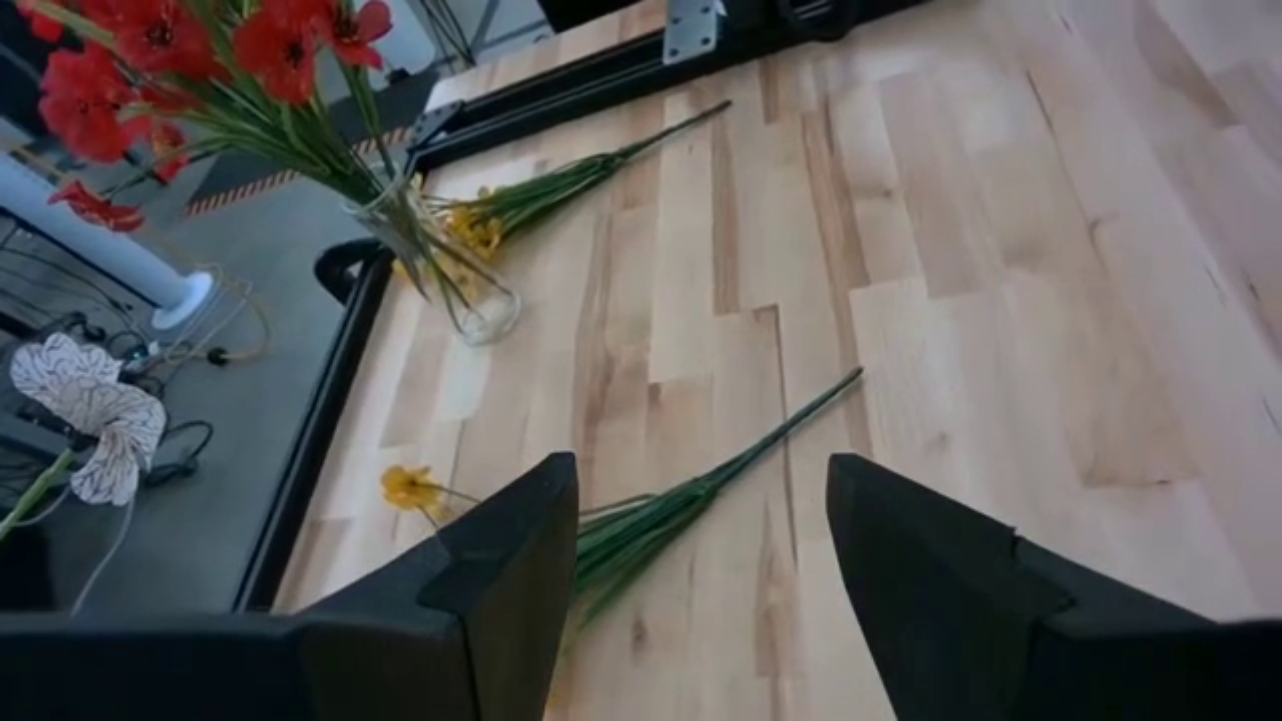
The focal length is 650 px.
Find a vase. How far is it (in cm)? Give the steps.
Location: (461, 283)
Opposite edges: (411, 280), (457, 238)
Apparent span = √((457 − 411)² + (280 − 238)²) = 62 px
Actual span ≈ 4.5 cm
Distance = focal length × actual span / apparent span = 650 × 4.5 / 62 = 47.2 cm
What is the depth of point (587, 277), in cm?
49.9
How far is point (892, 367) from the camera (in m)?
0.360
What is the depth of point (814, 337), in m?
0.391
